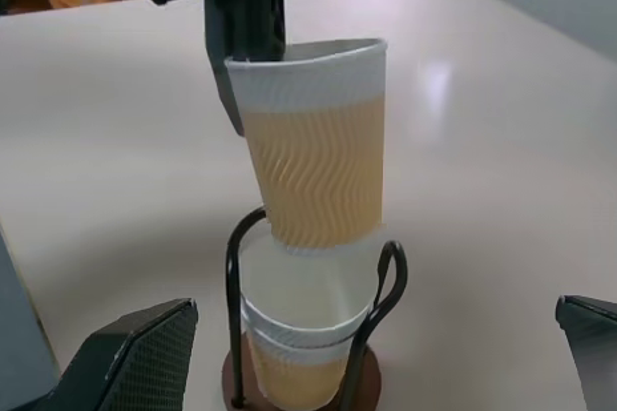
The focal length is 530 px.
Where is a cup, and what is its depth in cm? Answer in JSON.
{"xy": [313, 105], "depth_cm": 19.0}
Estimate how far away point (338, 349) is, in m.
0.27
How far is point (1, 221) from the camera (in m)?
0.42
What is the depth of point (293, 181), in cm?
21.1
